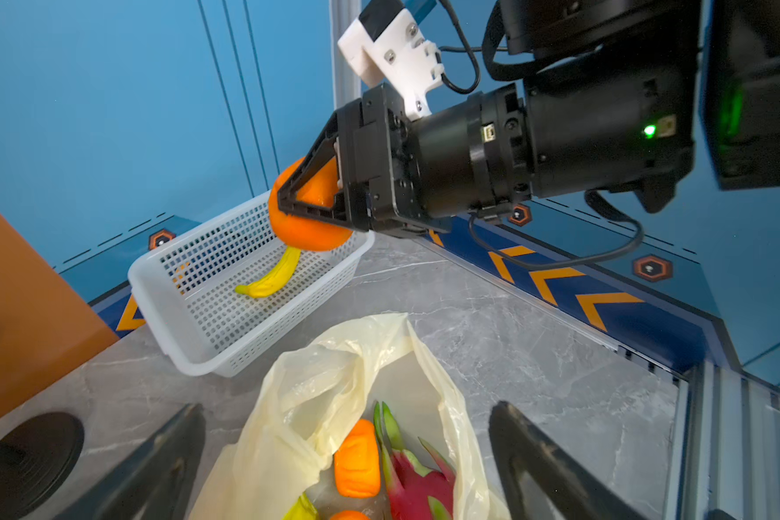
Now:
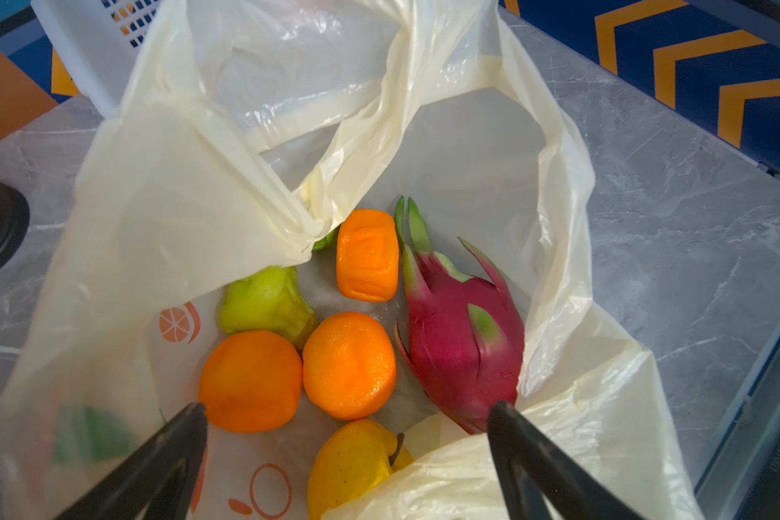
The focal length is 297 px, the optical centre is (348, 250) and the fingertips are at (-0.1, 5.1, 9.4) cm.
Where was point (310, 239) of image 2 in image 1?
[322, 471]
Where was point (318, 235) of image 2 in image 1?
[326, 467]
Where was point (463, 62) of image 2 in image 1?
[396, 345]
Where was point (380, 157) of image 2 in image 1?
[356, 412]
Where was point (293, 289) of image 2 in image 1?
[304, 498]
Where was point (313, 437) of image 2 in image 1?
out of view
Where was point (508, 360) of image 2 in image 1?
out of view
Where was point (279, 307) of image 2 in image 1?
[293, 514]
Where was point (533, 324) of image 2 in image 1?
[458, 513]
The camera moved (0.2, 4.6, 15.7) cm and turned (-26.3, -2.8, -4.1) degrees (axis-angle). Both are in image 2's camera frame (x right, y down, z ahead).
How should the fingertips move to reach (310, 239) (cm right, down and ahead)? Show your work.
Match in image 1: (322, 471)
Lens distortion: small, but non-square pixels can throw off triangulation
Estimated depth ≈ 13.0 cm
Right of the camera = (x − centre x) × depth ÷ focal length = (310 − 348) × 13.0 ÷ 297 = -1.7 cm
Down from the camera = (y − centre y) × depth ÷ focal length = (239 − 250) × 13.0 ÷ 297 = -0.5 cm
Offset = (right, down, depth) − fingertips = (-1.7, -0.5, 13.0) − (-0.1, 5.1, 9.4) = (-1.6, -5.6, 3.6) cm
Between the fingers? no
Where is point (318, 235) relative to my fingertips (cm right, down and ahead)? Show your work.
Match in image 1: (326, 467)
Lens distortion: small, but non-square pixels can throw off triangulation
Estimated depth ≈ 13.4 cm
Right of the camera = (x − centre x) × depth ÷ focal length = (318 − 348) × 13.4 ÷ 297 = -1.4 cm
Down from the camera = (y − centre y) × depth ÷ focal length = (235 − 250) × 13.4 ÷ 297 = -0.7 cm
Offset = (right, down, depth) − fingertips = (-1.4, -0.7, 13.4) − (-0.1, 5.1, 9.4) = (-1.3, -5.8, 4.0) cm
Between the fingers? no
